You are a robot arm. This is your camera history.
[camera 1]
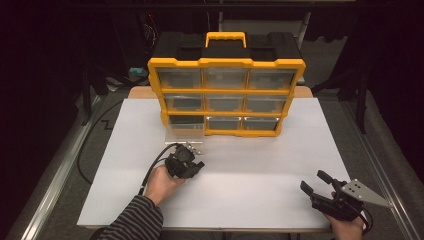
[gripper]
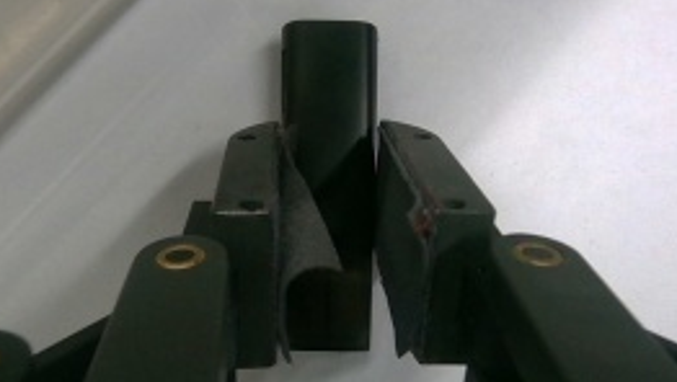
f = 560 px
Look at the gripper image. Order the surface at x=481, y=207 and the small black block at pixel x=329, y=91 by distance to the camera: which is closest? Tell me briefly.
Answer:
The surface at x=481, y=207 is in front.
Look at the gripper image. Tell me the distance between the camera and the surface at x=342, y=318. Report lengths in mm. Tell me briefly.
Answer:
It's roughly 98 mm from the lens.
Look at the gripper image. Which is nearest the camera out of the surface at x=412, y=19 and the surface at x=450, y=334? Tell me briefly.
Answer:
The surface at x=450, y=334 is closest.
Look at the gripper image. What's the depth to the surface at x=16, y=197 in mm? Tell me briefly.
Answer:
About 105 mm from the camera.
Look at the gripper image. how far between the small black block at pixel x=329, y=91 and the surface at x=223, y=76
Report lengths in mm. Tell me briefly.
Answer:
~26 mm
